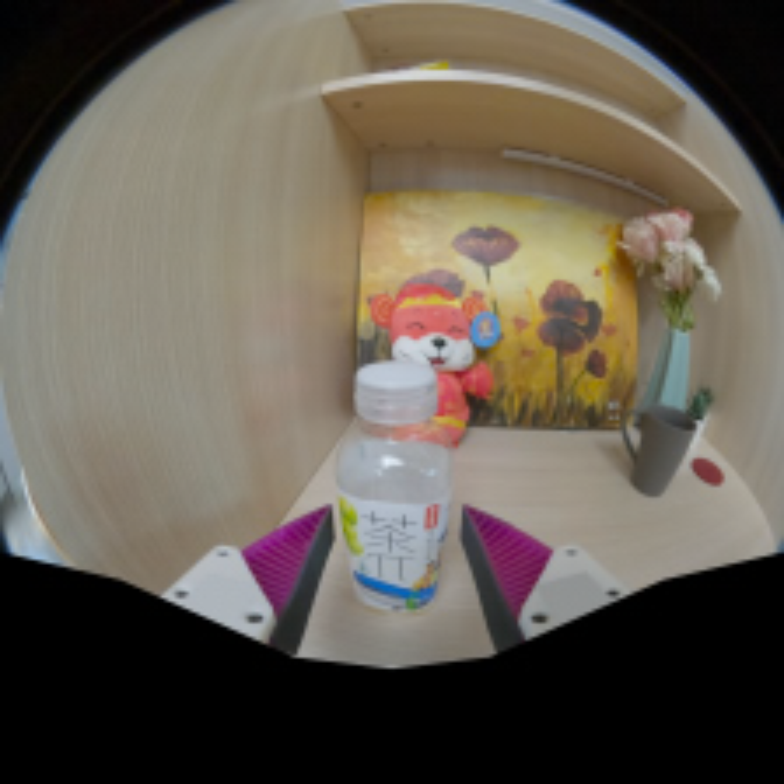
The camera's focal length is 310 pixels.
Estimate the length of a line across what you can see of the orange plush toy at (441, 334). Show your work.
Physical span ≈ 19.1 cm
Edges: (405, 284), (486, 398)
Apparent span = sqrt((486 - 405)^2 + (398 - 284)^2) = 140 px
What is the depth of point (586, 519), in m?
0.263
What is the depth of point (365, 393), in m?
0.147
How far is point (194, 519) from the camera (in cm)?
16.2
